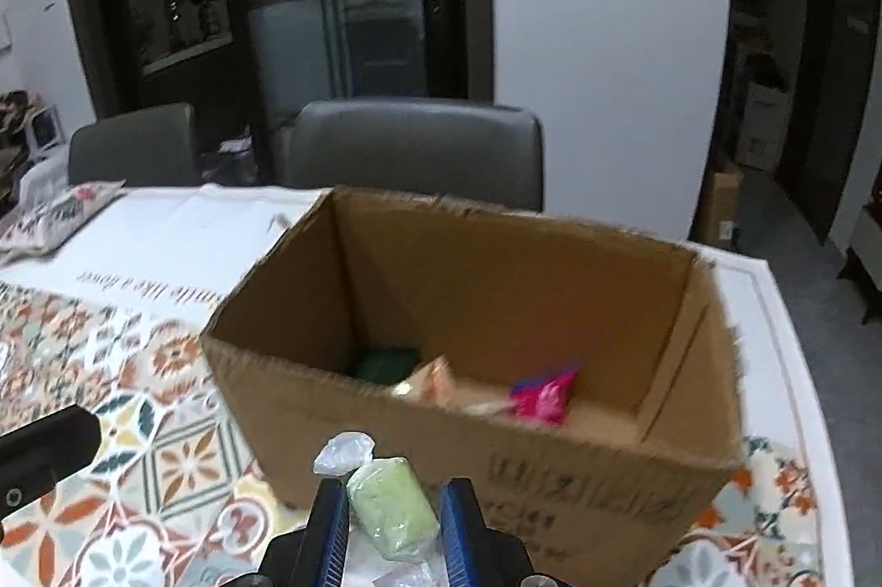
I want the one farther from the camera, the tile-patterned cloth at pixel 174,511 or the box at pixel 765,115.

The box.

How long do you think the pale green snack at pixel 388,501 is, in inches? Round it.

1 inch.

